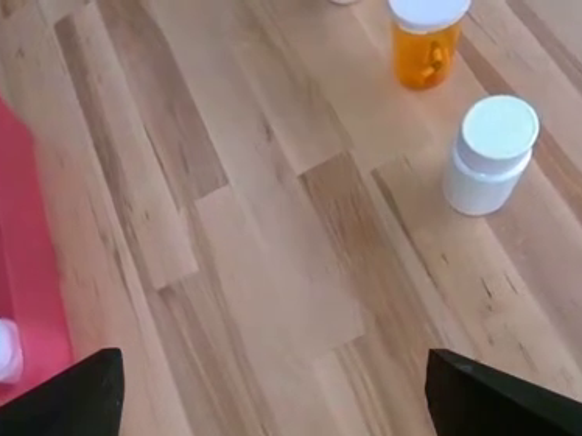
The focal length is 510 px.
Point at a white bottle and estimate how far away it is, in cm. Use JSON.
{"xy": [500, 126], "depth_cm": 24.9}
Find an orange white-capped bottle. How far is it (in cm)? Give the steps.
Location: (434, 41)
Endpoints: (392, 45), (456, 45)
Span in the image = 456 - 392 = 64 px
Real span ≈ 3.7 cm
Distance = focal length * real span / span in the image = 510 * 3.7 / 64 = 29.5 cm
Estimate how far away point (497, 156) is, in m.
0.247
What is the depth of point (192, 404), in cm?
32.9
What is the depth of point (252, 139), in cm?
36.7
